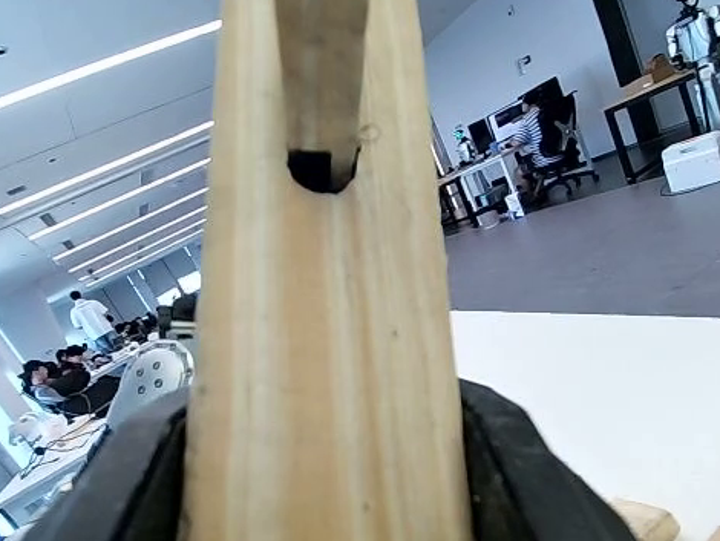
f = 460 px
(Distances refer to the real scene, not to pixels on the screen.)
- How far are the spot at 403,65 and the spot at 189,500 from each other?
- about 3 inches
- How far are the spot at 396,134 and the spot at 392,39 from each other?
- about 1 inch
- How far are the spot at 301,304 and the spot at 423,402 from each other?
- about 1 inch
- What's the range from the camera to the leg @ 327,316?
- about 3 inches
